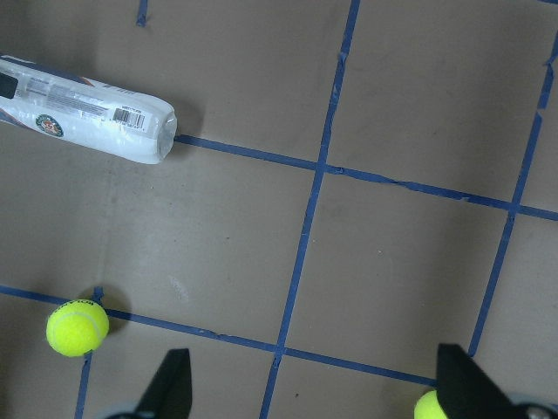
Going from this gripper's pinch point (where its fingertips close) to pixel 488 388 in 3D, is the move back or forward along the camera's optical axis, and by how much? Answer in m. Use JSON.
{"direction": "back", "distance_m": 0.046}

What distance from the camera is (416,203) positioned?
1.600 ft

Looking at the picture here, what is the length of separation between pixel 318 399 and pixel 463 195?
1.043ft

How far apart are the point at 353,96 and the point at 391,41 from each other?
7.4cm

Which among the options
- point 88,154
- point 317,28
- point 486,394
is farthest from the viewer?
point 88,154

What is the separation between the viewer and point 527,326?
1.642 ft

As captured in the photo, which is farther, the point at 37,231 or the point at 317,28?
the point at 37,231

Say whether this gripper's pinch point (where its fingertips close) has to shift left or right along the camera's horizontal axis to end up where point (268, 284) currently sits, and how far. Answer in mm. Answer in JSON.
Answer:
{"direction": "left", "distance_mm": 31}

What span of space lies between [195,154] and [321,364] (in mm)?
310

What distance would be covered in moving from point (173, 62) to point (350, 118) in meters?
0.220

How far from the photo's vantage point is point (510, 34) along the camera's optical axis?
1.502 ft

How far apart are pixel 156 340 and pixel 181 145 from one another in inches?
10.06

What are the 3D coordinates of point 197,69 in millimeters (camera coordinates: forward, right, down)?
(480, -103, -163)

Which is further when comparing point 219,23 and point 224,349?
point 224,349

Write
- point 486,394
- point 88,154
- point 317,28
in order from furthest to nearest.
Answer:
point 88,154, point 317,28, point 486,394

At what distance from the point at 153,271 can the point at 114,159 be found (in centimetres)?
14.8

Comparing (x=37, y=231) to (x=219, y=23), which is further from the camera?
(x=37, y=231)

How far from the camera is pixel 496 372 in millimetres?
510

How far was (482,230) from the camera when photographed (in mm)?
488

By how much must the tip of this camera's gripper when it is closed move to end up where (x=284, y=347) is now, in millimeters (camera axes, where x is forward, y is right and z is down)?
(359, -10, 121)

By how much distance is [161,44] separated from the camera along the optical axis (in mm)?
478

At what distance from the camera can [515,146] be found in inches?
18.64

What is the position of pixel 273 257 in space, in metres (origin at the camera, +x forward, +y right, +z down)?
(0.504, -0.014, 0.064)

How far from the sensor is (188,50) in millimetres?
477

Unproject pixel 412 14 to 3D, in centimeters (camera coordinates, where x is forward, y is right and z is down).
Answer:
(46.0, 14.7, -22.0)

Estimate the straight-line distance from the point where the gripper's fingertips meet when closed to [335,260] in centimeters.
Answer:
34.5

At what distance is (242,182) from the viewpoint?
494 mm
